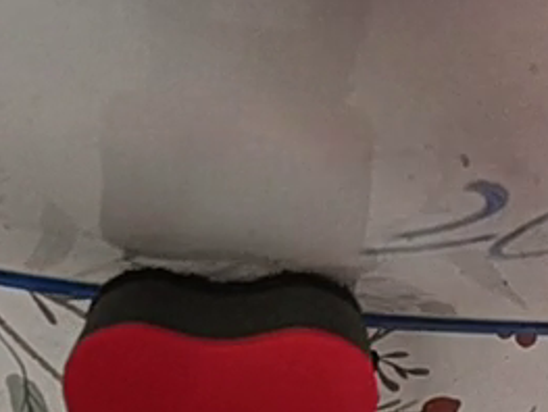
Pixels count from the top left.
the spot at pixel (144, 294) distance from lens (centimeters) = 8.5
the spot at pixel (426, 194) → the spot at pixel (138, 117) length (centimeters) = 3.2
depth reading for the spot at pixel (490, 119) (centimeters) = 6.2
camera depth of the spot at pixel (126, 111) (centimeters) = 6.2
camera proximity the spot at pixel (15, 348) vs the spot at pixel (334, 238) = spot at pixel (334, 238)
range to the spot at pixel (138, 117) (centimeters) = 6.3
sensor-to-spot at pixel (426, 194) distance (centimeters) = 7.5
